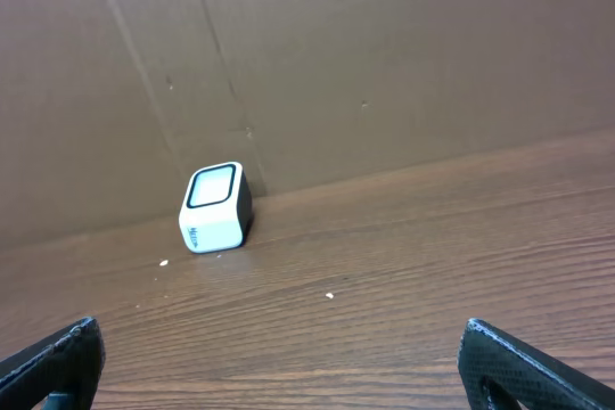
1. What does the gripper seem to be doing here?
It seems to be approaching the small white device with its jaws open, perhaps to pick it up.
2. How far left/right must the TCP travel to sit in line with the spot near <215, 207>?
Left 92 mm
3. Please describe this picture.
A small white boxy object with a dark-outlined square on its top sits on a brown wood-grain surface against a plain brown backdrop, with two dark gripper jaws at the lower corners.
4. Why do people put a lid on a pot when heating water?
A lid keeps heat and steam in, so the water boils sooner.
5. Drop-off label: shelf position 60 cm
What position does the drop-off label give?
60 cm
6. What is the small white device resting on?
It is resting on a brown wood-grain surface.
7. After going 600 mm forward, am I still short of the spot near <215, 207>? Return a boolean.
False
